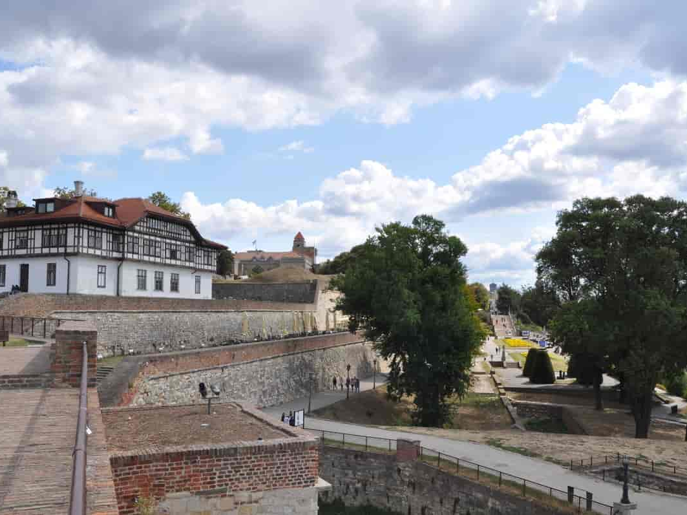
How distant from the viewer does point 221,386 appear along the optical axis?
86.2ft

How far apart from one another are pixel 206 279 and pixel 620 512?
34.6m

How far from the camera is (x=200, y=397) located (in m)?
24.1

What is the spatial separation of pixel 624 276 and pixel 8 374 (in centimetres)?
2604

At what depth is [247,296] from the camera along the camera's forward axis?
2191 inches

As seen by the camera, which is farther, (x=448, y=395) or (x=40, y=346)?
(x=448, y=395)

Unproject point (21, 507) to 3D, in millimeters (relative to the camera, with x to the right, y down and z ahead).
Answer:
(-2369, 1837, 4223)

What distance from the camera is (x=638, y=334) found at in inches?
1061

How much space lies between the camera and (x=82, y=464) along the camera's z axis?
11.3 ft

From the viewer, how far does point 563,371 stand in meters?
53.0

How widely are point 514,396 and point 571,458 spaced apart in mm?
21603

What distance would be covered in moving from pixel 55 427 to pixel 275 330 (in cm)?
3895

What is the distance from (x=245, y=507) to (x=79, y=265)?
26679mm

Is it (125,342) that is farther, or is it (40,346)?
(125,342)

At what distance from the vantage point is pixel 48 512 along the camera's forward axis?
4170 mm

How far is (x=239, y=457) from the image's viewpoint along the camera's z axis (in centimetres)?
879

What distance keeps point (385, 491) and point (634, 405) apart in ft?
49.5

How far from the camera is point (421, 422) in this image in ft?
104

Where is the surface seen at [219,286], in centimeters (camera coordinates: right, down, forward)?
(-1232, 289, 5717)

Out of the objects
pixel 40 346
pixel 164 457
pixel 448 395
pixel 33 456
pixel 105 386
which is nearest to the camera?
pixel 33 456

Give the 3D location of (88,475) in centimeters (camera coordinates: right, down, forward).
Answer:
(-234, 200, 529)

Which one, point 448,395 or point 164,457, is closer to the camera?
point 164,457

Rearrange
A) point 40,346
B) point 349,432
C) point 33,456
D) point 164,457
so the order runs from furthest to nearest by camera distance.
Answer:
point 349,432 > point 40,346 > point 164,457 > point 33,456
